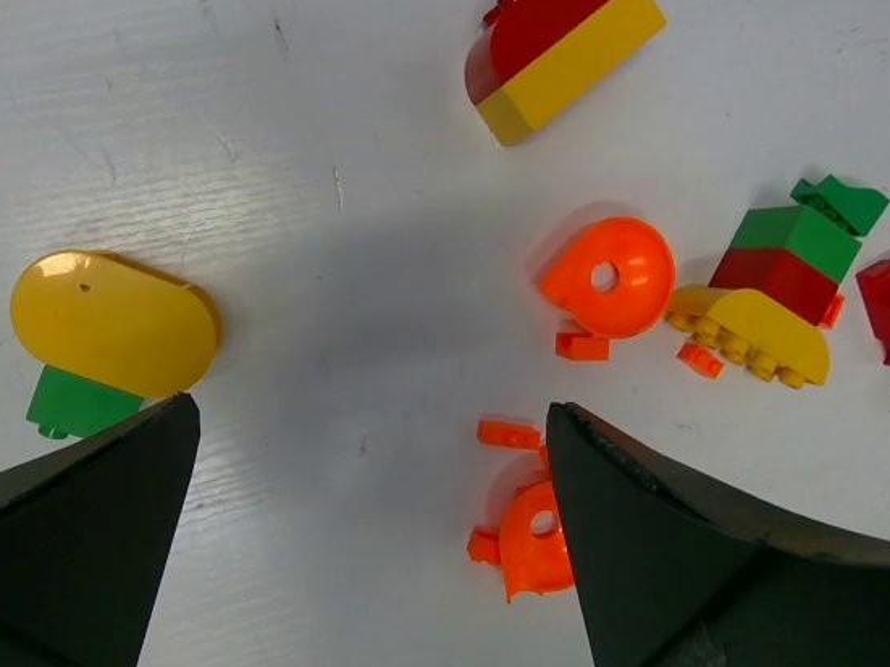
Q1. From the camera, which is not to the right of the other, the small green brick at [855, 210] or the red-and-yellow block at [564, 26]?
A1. The red-and-yellow block.

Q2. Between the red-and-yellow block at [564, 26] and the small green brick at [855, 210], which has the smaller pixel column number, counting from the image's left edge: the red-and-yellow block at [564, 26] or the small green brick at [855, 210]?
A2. The red-and-yellow block.

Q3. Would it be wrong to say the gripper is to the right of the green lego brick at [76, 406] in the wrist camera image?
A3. No.

